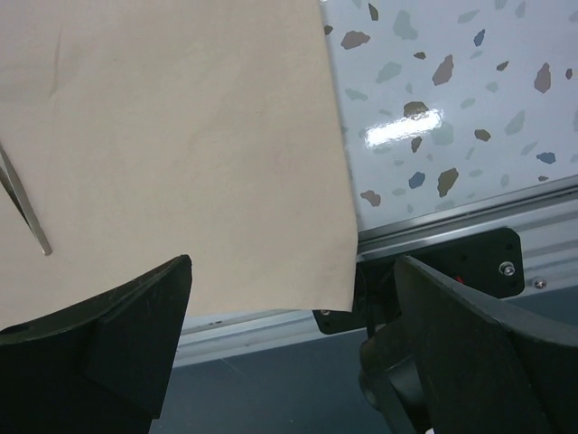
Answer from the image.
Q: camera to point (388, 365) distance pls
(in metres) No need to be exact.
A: Its depth is about 0.23 m.
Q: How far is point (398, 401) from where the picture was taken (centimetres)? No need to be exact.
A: It's 22 cm away.
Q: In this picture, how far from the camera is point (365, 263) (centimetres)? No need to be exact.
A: Approximately 34 cm.
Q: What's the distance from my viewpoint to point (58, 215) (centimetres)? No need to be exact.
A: Its depth is about 34 cm.
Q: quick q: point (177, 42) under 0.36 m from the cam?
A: yes
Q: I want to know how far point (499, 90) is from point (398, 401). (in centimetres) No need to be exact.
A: 24 cm
